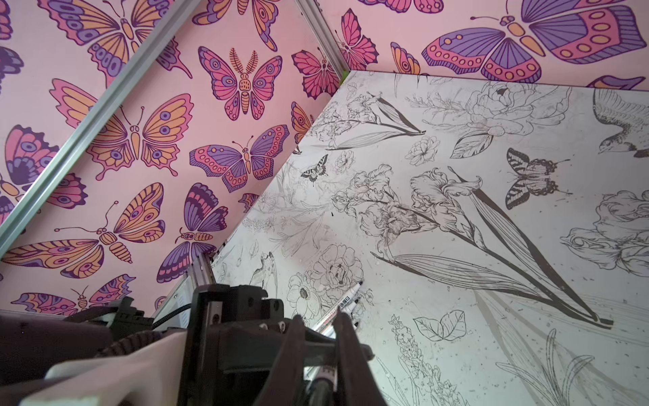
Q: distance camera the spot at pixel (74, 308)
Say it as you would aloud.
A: Sixty centimetres
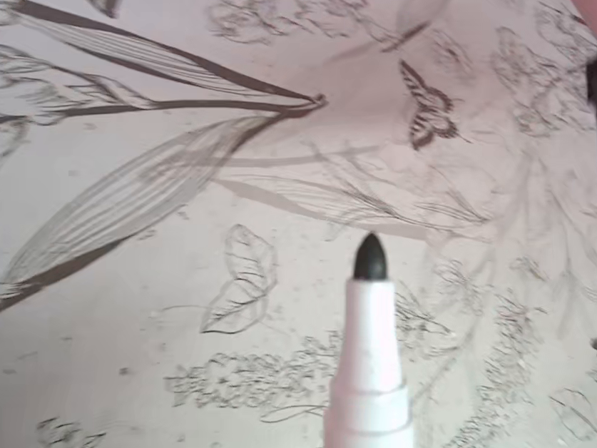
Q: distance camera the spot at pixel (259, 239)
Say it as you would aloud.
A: Twenty-nine centimetres
